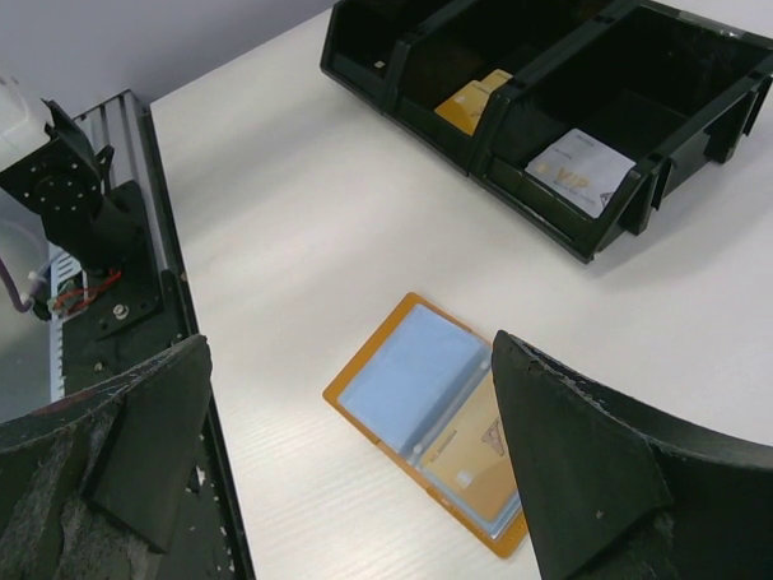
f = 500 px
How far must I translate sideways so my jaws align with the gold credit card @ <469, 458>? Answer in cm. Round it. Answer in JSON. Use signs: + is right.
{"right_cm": 7}
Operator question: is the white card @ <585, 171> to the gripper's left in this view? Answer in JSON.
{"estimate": false}
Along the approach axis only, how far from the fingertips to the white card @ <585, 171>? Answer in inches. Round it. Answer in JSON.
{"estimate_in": 9}
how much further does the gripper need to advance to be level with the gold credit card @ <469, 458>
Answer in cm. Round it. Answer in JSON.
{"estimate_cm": 3}
